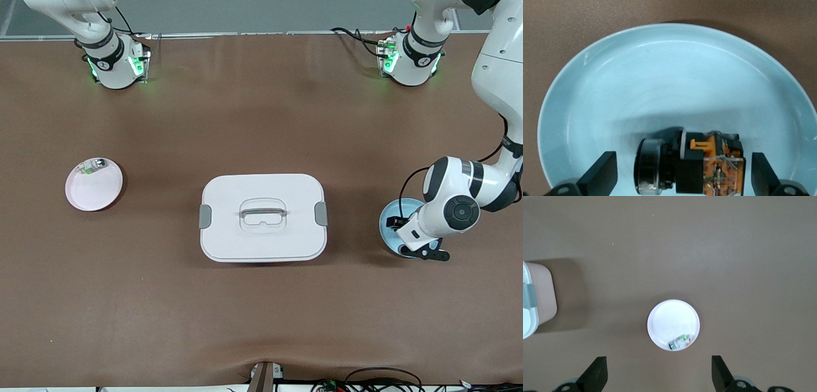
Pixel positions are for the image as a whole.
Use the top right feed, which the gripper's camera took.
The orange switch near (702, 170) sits 35 mm from the gripper's fingertips.
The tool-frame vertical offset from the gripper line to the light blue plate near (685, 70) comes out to 69 mm up.
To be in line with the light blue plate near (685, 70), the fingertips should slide 2 mm to the right.
